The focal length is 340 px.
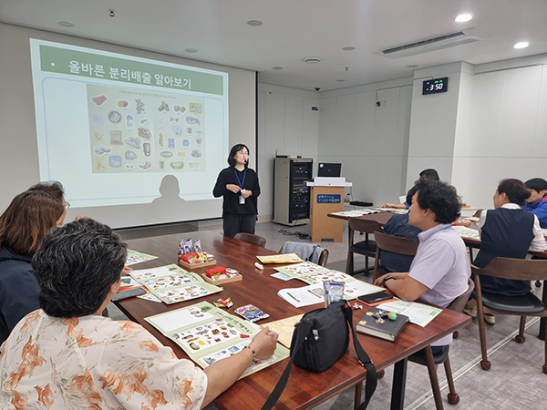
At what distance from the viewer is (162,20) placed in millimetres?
3895

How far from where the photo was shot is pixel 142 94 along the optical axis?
192 inches

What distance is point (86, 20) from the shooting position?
3.88 meters

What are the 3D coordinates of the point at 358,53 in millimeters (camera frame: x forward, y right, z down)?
(5152, 1278, -2275)

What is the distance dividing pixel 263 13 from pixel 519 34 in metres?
3.25

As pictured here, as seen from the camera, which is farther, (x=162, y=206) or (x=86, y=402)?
(x=162, y=206)

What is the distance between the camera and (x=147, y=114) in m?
4.96

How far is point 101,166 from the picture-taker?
471cm

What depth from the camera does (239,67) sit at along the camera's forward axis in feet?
19.6

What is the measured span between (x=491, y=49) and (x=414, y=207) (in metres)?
4.47

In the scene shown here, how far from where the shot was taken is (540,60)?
16.9 feet

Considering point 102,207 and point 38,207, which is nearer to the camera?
point 38,207

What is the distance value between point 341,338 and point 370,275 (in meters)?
3.35

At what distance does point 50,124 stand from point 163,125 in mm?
1430

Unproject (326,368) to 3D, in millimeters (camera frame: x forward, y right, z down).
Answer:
(1126, 175, 536)

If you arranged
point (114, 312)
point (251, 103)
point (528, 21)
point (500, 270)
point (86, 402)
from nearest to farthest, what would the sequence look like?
point (86, 402) < point (500, 270) < point (114, 312) < point (528, 21) < point (251, 103)

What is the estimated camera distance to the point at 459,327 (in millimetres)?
1471

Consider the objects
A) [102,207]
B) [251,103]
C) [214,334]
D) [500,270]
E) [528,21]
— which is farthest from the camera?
[251,103]

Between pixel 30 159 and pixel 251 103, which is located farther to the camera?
pixel 251 103

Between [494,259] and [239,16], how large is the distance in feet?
11.2

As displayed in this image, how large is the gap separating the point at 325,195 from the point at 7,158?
445 cm

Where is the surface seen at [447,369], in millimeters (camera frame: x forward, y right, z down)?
(1993, 1007, 954)

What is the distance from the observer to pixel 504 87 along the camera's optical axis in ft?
18.2
